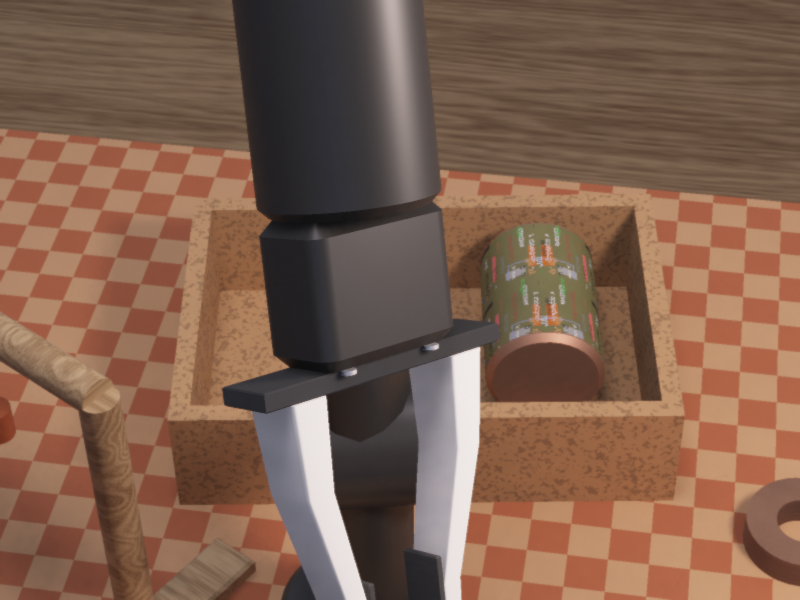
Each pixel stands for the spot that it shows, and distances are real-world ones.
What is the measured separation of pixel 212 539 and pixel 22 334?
23.2cm

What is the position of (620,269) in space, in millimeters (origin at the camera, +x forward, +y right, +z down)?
(1254, 149, -21)

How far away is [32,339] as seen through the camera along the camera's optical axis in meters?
0.93

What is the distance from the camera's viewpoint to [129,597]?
1007 millimetres

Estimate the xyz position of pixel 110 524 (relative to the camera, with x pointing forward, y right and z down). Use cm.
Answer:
(96.6, -15.0, 11.6)

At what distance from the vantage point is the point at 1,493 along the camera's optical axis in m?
1.14

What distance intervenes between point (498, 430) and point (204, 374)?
0.654 ft

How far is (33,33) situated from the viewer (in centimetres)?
279.4

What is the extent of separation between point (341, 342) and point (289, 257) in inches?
1.15

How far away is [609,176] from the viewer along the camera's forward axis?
2531 mm

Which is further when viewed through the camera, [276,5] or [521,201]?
[521,201]

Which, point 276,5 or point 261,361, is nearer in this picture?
point 276,5

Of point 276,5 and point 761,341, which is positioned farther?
point 761,341

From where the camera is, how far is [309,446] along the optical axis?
0.55 m

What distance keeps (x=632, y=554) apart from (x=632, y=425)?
0.08 metres

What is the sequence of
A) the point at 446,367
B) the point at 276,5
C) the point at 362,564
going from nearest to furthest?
the point at 276,5 < the point at 446,367 < the point at 362,564

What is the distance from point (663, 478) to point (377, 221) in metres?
0.60

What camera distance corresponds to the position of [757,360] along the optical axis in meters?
1.22

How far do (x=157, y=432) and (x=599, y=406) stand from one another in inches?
11.23

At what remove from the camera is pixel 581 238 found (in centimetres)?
121.1

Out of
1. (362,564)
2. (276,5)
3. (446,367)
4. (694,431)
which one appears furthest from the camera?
(694,431)

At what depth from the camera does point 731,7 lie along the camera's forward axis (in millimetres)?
2821

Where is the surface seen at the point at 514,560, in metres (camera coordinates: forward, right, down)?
(1.098, 0.068, 0.154)
